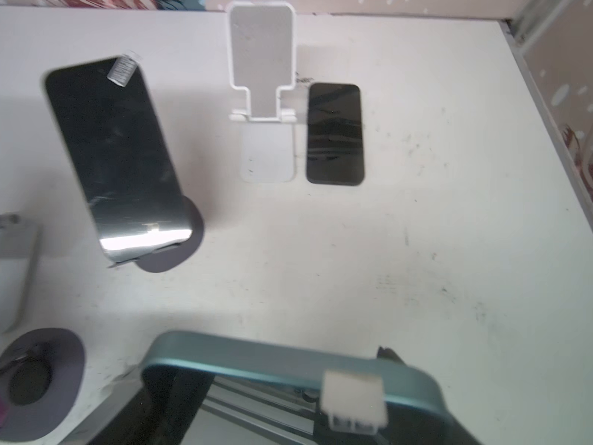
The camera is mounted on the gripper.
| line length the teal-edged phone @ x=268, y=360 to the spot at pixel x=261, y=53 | 25.9 cm |
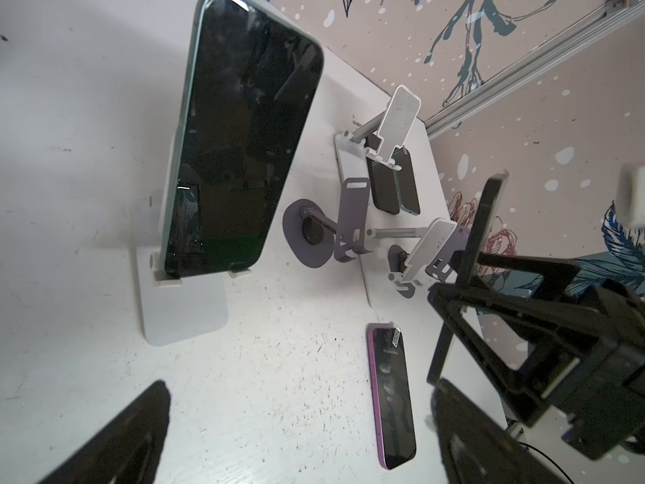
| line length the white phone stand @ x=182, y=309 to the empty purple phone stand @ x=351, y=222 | 18.1 cm |
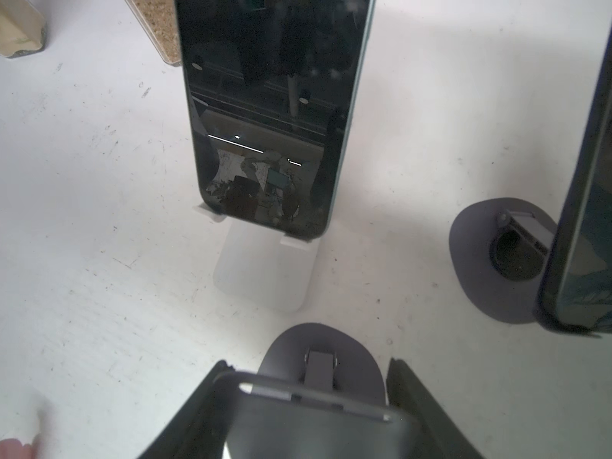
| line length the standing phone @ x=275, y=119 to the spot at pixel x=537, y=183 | 21.0 cm |
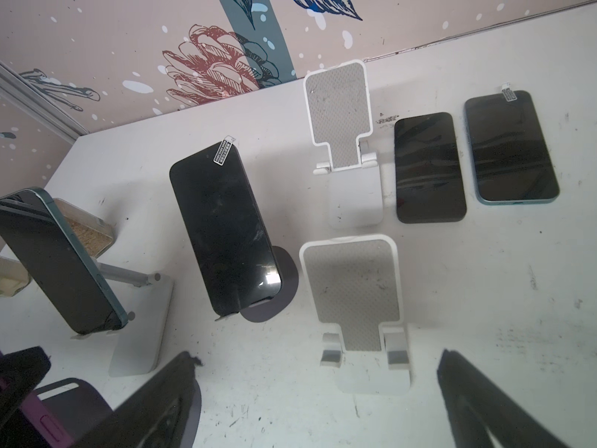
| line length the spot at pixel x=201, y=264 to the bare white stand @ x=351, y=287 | 14.7 cm |
